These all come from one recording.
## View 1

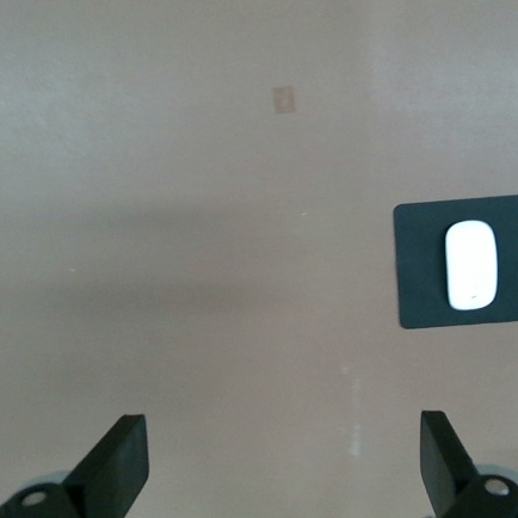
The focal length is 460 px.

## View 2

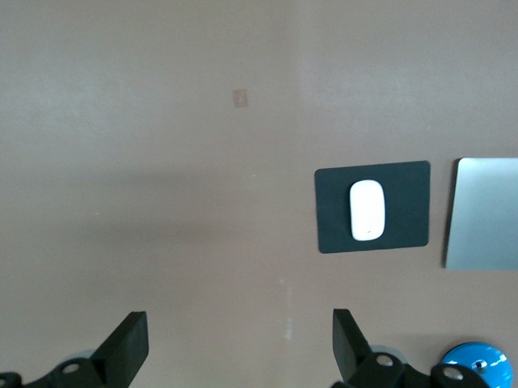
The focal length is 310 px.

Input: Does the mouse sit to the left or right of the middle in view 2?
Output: Right
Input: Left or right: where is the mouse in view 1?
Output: Right
